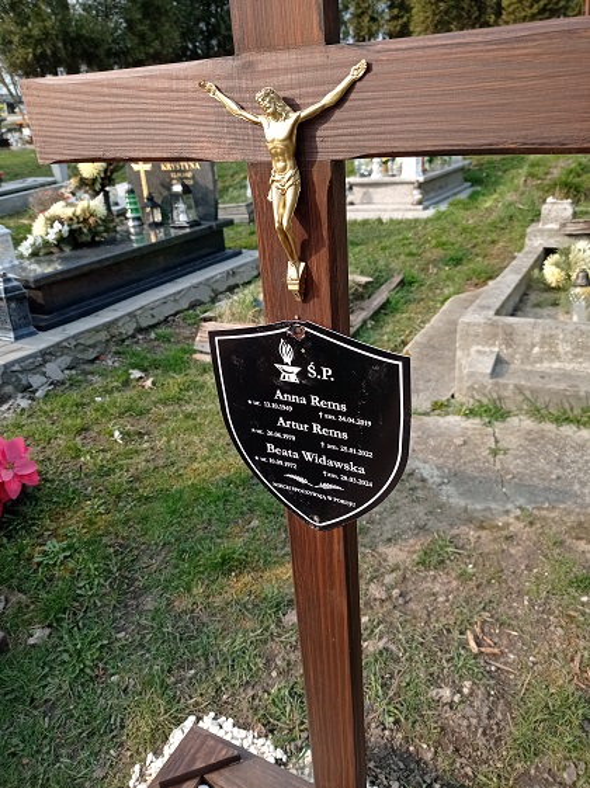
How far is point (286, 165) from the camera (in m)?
0.610
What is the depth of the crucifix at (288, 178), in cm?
63.0
